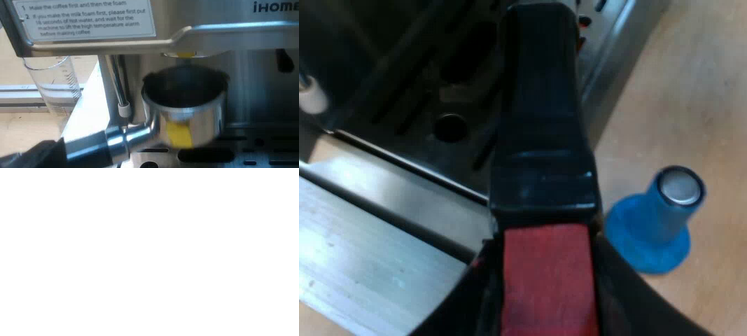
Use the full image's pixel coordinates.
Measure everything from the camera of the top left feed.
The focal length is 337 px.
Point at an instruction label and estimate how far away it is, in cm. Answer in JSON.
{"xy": [85, 16], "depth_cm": 17.9}
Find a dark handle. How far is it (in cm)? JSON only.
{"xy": [88, 153], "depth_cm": 22.1}
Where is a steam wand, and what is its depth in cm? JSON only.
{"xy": [117, 83], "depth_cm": 34.2}
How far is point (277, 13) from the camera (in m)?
0.171
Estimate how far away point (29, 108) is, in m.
0.491
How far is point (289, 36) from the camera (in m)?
0.178
